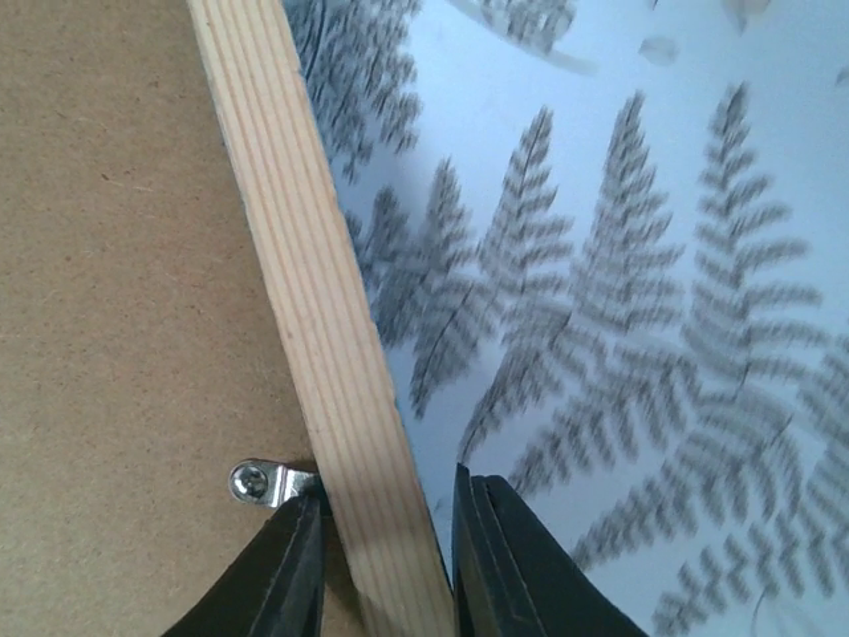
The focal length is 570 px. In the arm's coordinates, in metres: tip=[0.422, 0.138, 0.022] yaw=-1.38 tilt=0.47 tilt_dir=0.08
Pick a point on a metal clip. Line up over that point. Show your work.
Metal clip: pixel (265, 483)
Going straight down, the gripper lands at: (384, 526)
Offset right in the image ≈ -0.021 m
Offset up in the image ≈ 0.005 m
Image right, in the arm's axes = (cos(yaw), sin(yaw)) = (cos(-1.38), sin(-1.38)) = (0.190, -0.982)
Image up, in the arm's axes = (-sin(yaw), cos(yaw)) = (0.982, 0.190)
Move = offset right · image right + offset up · image up = -0.021 · (0.190, -0.982) + 0.005 · (0.982, 0.190) = (0.001, 0.022) m
New position = tip + move = (0.422, 0.138) + (0.001, 0.022) = (0.423, 0.160) m
Distance to move = √(0.001² + 0.022²) = 0.022 m
Lined up before moving (within 0.02 m)? 0.022 ≥ 0.02, so no
